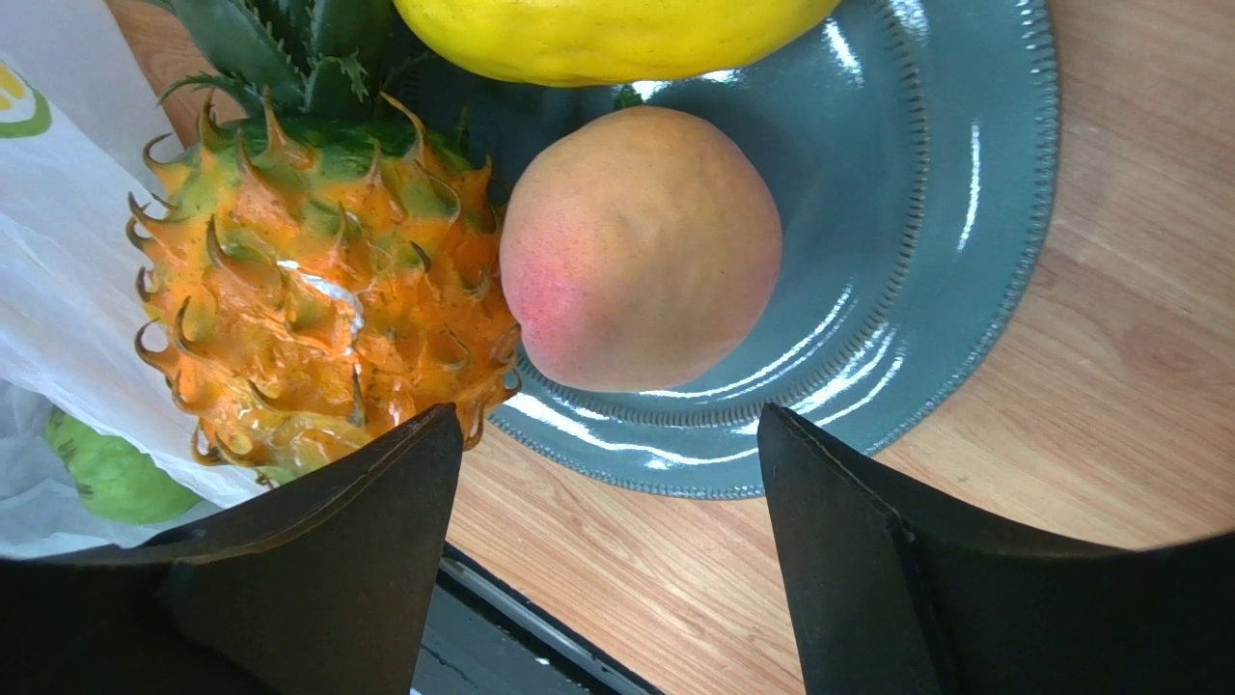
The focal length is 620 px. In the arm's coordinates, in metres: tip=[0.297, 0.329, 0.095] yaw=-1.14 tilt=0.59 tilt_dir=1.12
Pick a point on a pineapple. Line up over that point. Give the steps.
Pineapple: pixel (319, 288)
Where the gripper would land: (625, 394)
Offset right in the picture ≈ -0.062 m
Offset up in the picture ≈ 0.032 m
Picture right, in the arm's axes = (cos(yaw), sin(yaw)) = (cos(-1.14), sin(-1.14)) = (0.418, -0.909)
Picture up, in the arm's axes = (-sin(yaw), cos(yaw)) = (0.909, 0.418)
Move = offset right * picture right + offset up * picture up = -0.062 * (0.418, -0.909) + 0.032 * (0.909, 0.418) = (0.003, 0.070) m
Goal = tip + move = (0.297, 0.329) + (0.003, 0.070) = (0.300, 0.399) m
Length of the move = sqrt(0.003^2 + 0.070^2) = 0.070 m
Lined up before moving (within 0.02 m)? 0.070 >= 0.02, so no
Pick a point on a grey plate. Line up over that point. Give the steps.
Grey plate: pixel (890, 122)
Where the gripper would land: (625, 394)
Offset right in the picture ≈ 0.052 m
Offset up in the picture ≈ 0.062 m
Picture right, in the arm's axes = (cos(yaw), sin(yaw)) = (cos(-1.14), sin(-1.14)) = (0.418, -0.909)
Picture up, in the arm's axes = (-sin(yaw), cos(yaw)) = (0.909, 0.418)
Move = offset right * picture right + offset up * picture up = 0.052 * (0.418, -0.909) + 0.062 * (0.909, 0.418) = (0.078, -0.021) m
Goal = tip + move = (0.297, 0.329) + (0.078, -0.021) = (0.375, 0.308) m
Length of the move = sqrt(0.078^2 + (-0.021)^2) = 0.081 m
Lined up before moving (within 0.02 m)? 0.081 >= 0.02, so no
